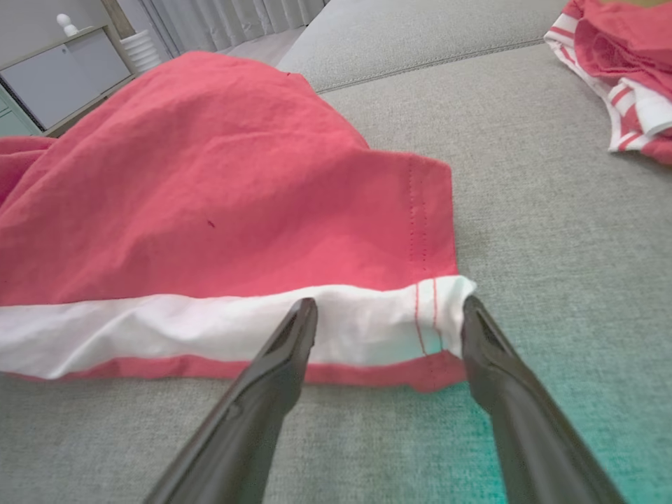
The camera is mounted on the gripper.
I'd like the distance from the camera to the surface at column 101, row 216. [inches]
6.2 inches
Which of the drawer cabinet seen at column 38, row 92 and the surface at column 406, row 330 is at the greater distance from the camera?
the drawer cabinet seen at column 38, row 92
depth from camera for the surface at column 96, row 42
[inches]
96.2 inches
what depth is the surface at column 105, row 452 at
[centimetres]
12.7 centimetres
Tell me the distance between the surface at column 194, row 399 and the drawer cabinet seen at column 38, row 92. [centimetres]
261.2 centimetres
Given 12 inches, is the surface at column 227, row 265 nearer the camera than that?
yep
